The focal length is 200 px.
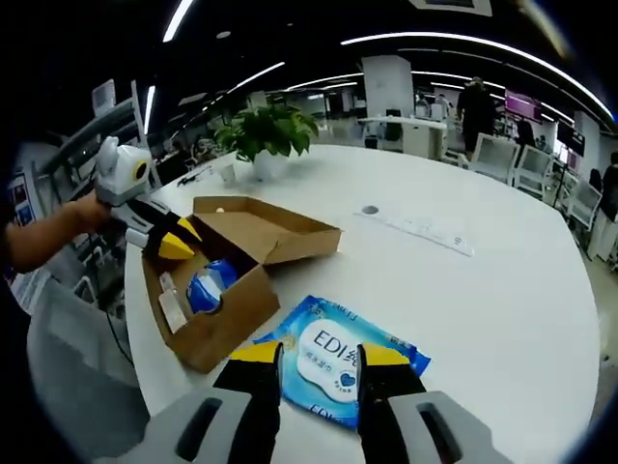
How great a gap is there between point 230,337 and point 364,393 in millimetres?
210

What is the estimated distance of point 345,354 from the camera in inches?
7.65

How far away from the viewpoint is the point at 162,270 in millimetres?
364

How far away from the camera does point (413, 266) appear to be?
319mm

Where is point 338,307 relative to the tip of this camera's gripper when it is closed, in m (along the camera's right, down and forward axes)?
(0.013, 0.015, 0.108)

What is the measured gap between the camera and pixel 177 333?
0.544 ft

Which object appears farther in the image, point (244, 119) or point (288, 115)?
point (288, 115)

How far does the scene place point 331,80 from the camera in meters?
4.390

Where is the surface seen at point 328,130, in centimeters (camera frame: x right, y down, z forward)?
(27.3, -308.6, 472.8)

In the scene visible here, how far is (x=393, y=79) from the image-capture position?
364.2 centimetres

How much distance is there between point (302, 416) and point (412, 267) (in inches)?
10.83

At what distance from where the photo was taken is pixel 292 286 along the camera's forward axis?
321 millimetres

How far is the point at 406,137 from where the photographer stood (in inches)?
97.93

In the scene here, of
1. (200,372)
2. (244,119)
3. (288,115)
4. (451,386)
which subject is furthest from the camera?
(288,115)

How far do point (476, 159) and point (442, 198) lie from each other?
1.432 metres

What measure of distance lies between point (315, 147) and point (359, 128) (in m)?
4.194

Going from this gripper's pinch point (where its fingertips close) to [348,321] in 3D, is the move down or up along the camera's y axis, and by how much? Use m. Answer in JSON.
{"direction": "down", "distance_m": 0.028}

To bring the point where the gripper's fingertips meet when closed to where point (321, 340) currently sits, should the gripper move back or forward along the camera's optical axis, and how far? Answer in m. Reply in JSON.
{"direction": "forward", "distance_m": 0.083}

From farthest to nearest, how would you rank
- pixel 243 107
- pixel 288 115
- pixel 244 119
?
pixel 243 107
pixel 288 115
pixel 244 119

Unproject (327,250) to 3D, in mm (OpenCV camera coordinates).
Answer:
(15, 4, 332)

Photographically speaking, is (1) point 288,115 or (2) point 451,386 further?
(1) point 288,115

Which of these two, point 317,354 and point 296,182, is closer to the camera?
point 317,354

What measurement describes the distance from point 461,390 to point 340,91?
638.4cm

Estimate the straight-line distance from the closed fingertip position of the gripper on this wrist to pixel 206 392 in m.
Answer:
0.094

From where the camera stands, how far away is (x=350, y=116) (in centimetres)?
472.9

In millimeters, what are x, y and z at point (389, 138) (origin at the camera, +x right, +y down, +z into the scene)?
(1645, -2540, 4032)

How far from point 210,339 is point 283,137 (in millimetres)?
625
